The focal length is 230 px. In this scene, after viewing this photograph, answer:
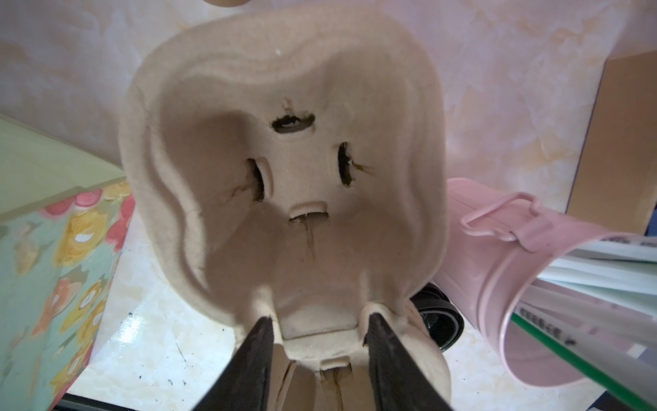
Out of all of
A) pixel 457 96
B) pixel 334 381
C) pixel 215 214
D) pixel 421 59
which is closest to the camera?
pixel 421 59

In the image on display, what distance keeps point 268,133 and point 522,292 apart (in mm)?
145

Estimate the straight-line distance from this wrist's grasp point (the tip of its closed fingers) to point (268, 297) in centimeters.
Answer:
2.3

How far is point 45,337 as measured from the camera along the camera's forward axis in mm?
154

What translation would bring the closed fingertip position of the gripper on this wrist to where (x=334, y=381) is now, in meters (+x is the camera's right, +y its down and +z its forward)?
(0.012, 0.067, 0.062)

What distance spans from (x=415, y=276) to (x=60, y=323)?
0.240 meters

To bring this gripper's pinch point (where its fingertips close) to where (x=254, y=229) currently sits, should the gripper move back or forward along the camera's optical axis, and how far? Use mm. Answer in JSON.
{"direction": "forward", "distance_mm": 21}

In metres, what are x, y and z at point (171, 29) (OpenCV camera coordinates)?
(-0.106, -0.112, 0.166)

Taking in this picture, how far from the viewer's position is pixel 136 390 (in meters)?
0.253

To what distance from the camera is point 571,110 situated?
21.1cm

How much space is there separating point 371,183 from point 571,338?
0.088 m

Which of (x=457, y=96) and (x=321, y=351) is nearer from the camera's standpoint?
(x=321, y=351)

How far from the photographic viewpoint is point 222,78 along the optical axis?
0.243ft

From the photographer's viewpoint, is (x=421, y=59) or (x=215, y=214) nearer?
(x=421, y=59)

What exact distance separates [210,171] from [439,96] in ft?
0.283

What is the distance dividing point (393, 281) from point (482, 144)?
18.6 cm

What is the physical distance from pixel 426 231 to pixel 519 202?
0.343 feet

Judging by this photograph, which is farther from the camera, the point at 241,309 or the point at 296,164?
the point at 296,164

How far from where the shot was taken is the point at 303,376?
0.521 ft

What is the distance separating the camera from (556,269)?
133 mm

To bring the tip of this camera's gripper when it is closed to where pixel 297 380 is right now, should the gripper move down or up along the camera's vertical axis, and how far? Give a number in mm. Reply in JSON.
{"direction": "down", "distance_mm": 68}

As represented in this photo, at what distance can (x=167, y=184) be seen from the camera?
78mm

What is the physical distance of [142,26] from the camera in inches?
6.46

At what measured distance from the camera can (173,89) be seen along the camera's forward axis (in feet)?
0.235

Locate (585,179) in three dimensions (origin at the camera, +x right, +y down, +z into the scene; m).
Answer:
(0.256, -0.014, 0.221)

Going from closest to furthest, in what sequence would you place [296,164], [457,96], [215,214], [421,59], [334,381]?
[421,59] < [215,214] < [296,164] < [334,381] < [457,96]

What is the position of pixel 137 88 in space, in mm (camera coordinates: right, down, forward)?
(-54, -30, 68)
